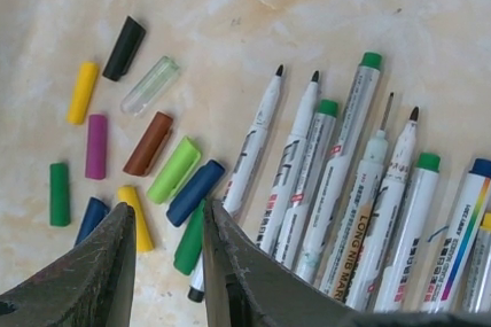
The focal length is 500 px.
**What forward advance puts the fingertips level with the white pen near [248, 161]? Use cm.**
8.3

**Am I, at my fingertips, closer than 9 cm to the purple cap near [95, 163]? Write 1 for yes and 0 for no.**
0

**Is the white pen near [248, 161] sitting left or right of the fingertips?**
right

